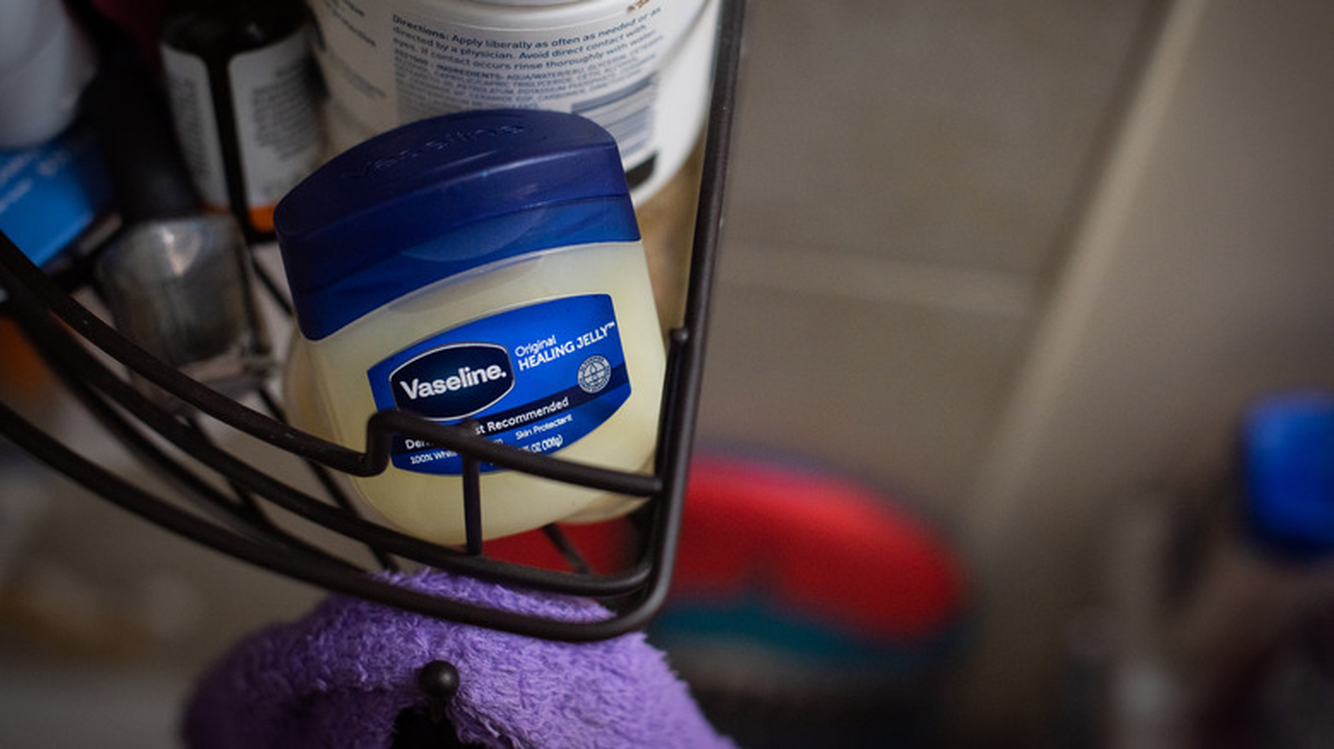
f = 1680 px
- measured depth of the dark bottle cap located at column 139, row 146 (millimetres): 342
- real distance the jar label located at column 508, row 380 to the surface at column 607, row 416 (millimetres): 22
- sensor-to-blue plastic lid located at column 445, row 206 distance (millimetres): 286
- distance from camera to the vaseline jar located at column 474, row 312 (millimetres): 296
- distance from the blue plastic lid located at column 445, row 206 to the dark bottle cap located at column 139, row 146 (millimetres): 91
